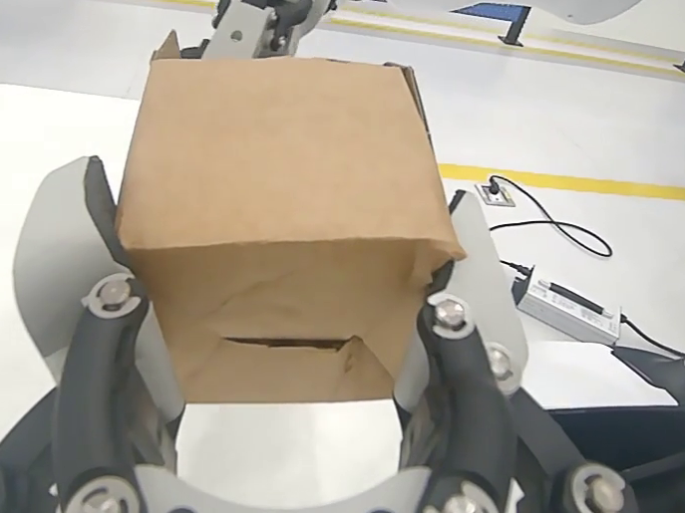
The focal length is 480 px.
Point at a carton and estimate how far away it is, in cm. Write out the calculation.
Pixel: (274, 161)
Opposite edges: (117, 229), (453, 229)
Size in the image = 453 - 117 = 336 px
True size ≈ 7.1 cm
Distance from the camera = focal length × true size / size in the image = 480 × 7.1 / 336 = 10.1 cm
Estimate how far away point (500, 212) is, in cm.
164.4
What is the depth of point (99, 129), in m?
0.594
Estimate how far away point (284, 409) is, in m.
0.352
